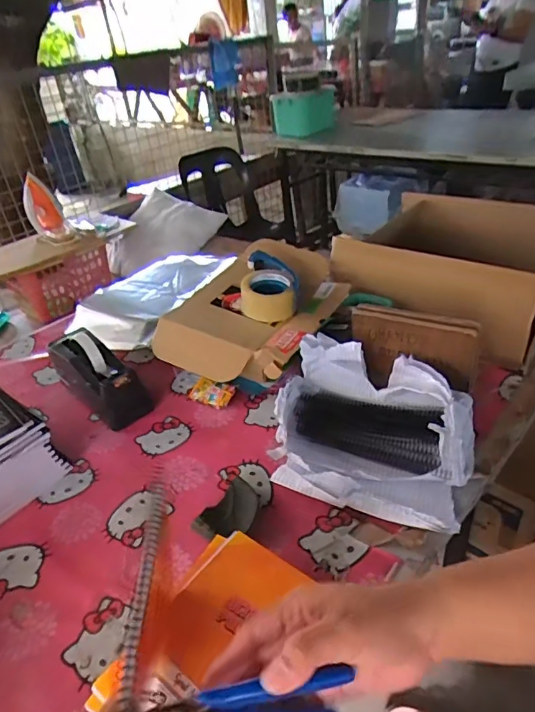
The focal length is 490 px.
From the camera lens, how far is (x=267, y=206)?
9.395 ft

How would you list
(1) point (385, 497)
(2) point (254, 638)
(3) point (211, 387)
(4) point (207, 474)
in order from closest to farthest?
(2) point (254, 638)
(1) point (385, 497)
(4) point (207, 474)
(3) point (211, 387)

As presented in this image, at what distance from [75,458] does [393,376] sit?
497mm

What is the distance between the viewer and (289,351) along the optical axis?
2.560 feet

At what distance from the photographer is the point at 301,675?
0.281 m

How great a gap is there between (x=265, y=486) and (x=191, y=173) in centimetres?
195.1

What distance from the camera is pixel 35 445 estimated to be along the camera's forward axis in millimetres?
680

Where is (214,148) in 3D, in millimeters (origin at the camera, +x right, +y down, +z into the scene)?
(-247, -973, 2308)

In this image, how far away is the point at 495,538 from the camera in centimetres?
107.0

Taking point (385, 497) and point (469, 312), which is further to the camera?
point (469, 312)

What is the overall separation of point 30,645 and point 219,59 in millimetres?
2203

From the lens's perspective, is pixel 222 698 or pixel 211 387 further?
pixel 211 387

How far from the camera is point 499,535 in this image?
1059 mm

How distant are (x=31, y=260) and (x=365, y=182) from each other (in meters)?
1.508

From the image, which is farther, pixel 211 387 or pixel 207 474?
pixel 211 387

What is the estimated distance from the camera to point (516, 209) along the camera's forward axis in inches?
40.26

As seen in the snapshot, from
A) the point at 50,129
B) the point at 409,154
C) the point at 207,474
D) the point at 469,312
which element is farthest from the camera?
the point at 409,154

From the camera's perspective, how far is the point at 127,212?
2116 mm

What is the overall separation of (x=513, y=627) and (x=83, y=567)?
18.72 inches

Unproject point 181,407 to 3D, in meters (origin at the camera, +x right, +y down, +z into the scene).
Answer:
(-0.144, 0.086, 0.824)

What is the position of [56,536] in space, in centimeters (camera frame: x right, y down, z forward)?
(-27.3, 23.4, 63.7)

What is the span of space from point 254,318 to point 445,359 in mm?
334

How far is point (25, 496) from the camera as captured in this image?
68.4 centimetres
